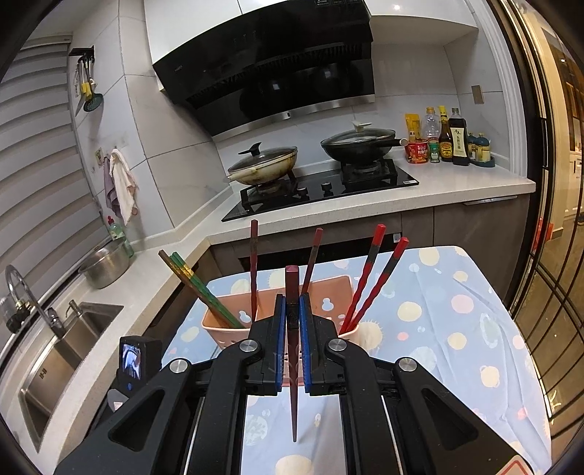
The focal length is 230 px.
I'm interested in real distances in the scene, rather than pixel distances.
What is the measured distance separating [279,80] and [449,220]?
911 millimetres

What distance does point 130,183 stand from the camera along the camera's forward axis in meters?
0.696

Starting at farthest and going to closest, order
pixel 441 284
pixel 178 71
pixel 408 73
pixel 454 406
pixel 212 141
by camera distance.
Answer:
pixel 212 141
pixel 408 73
pixel 178 71
pixel 441 284
pixel 454 406

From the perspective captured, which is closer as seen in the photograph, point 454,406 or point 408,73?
point 454,406

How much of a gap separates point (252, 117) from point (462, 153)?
3.361 ft

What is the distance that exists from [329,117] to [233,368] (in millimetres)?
1206

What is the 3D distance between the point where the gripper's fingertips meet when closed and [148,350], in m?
0.220

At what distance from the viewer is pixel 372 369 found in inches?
2.38

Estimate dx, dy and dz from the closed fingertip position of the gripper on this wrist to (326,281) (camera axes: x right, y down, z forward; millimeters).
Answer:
(38, 7, 140)

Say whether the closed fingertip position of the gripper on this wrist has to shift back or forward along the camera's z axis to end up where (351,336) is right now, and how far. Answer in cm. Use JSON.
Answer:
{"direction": "forward", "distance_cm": 11.2}

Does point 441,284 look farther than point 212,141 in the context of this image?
No

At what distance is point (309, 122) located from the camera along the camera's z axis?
3.456 feet

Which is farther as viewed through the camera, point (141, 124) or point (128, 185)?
point (128, 185)

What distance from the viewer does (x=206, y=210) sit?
101.9cm

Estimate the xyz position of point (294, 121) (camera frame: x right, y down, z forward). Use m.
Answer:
(0.003, -0.650, 1.061)

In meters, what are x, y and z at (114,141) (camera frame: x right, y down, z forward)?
(-0.735, -0.425, 0.631)

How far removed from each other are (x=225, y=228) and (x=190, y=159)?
0.450 m

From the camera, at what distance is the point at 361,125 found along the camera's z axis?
74.8 cm

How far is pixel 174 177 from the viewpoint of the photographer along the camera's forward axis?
2.698 feet

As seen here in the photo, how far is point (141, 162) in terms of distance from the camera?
673 millimetres

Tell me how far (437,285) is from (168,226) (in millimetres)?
901

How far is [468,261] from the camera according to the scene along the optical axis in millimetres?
394

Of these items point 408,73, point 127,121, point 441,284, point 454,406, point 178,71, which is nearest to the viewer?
point 454,406

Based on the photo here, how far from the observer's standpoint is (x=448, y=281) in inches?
14.62

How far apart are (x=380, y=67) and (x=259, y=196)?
0.930 meters

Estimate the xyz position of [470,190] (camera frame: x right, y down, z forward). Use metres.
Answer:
(0.572, -0.177, 0.550)

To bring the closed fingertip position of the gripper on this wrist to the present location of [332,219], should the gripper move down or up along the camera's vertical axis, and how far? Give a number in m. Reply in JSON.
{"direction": "up", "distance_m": 0.116}
